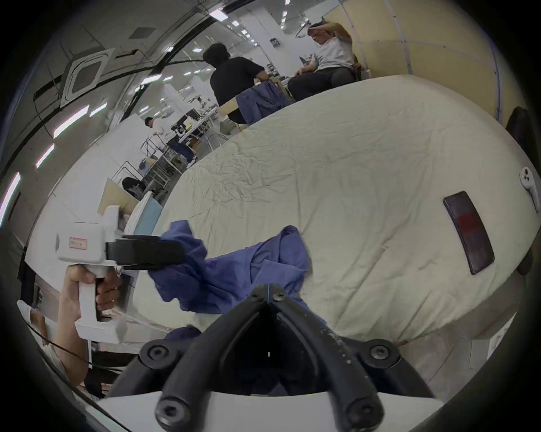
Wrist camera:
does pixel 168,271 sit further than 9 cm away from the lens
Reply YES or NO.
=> YES
